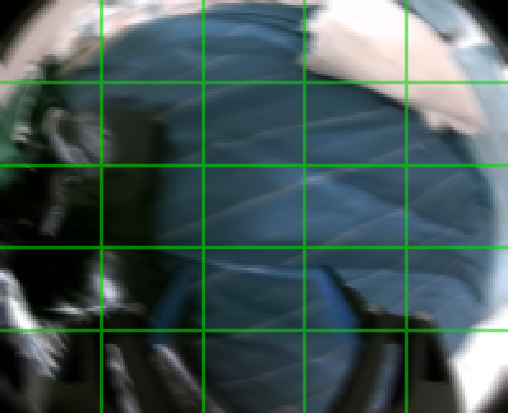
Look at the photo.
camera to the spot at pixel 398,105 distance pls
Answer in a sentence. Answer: The distance between the lens and the spot at pixel 398,105 is 19.0 cm.
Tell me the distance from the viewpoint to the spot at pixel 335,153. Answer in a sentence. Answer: Looking through the camera, the spot at pixel 335,153 is about 18.6 cm away.
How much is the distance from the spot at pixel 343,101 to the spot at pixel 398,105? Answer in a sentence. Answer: Measured point to point, the spot at pixel 343,101 and the spot at pixel 398,105 are 10.3 cm apart.
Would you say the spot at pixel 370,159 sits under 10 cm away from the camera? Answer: no
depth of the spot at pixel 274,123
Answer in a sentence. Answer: The camera sees the spot at pixel 274,123 at a depth of 18.9 cm.
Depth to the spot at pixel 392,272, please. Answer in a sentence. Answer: The spot at pixel 392,272 is at a depth of 17.8 cm.
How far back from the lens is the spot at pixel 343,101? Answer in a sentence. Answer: The spot at pixel 343,101 is at a depth of 19.1 cm.
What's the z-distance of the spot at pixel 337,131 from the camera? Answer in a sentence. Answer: The estimated depth of the spot at pixel 337,131 from the camera is 18.8 cm.
